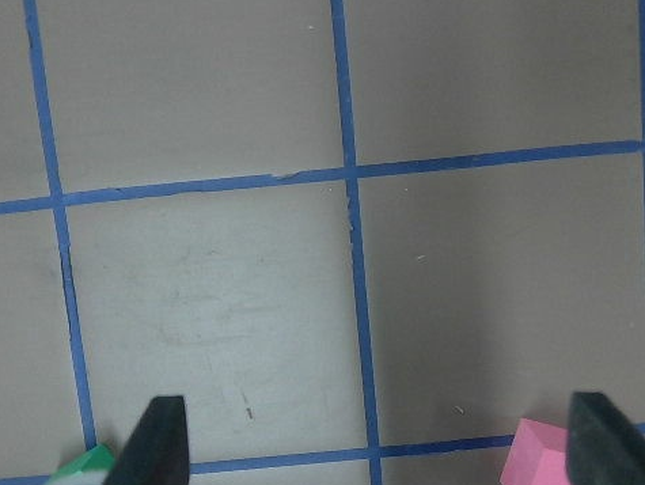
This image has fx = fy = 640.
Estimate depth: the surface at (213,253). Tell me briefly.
The estimated depth of the surface at (213,253) from the camera is 51.8 cm.
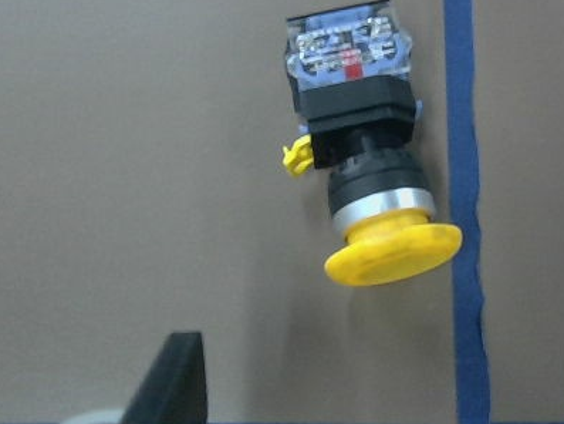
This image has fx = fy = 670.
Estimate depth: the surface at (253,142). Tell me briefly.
The estimated depth of the surface at (253,142) from the camera is 21.6 cm.
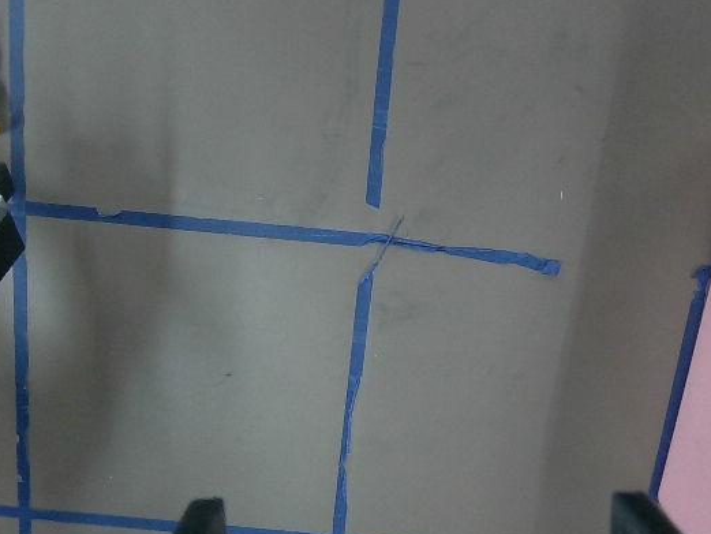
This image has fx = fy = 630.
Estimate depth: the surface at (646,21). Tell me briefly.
The estimated depth of the surface at (646,21) from the camera is 40.9 cm.
